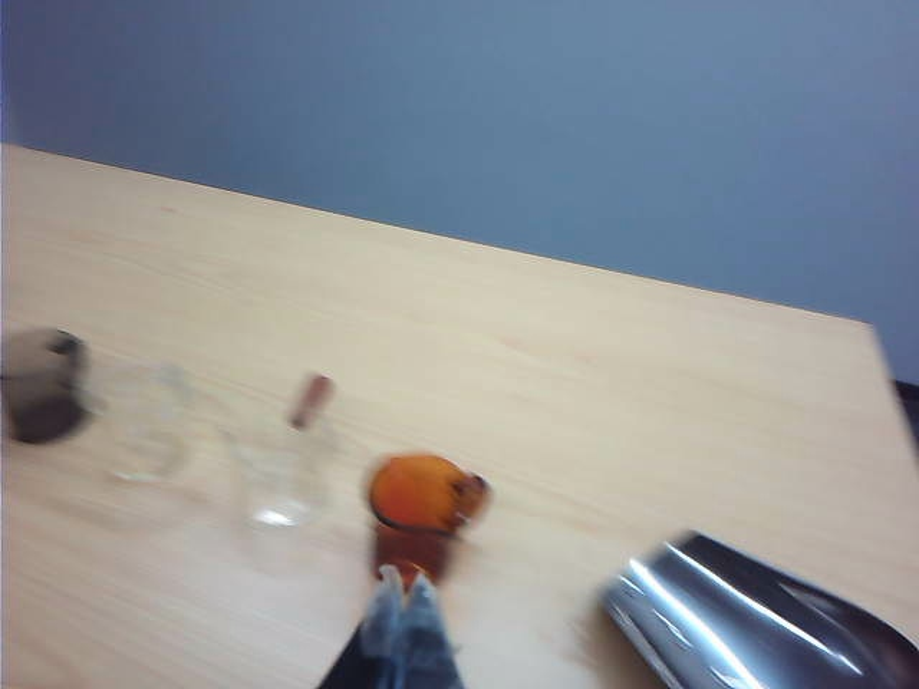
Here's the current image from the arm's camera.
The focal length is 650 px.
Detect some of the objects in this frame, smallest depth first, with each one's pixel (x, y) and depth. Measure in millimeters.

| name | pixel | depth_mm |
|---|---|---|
| shiny metal pitcher | [704, 613] | 370 |
| orange glass mug | [420, 504] | 384 |
| dark gray mug | [40, 369] | 457 |
| clear glass cup | [280, 462] | 458 |
| clear glass cup | [142, 408] | 494 |

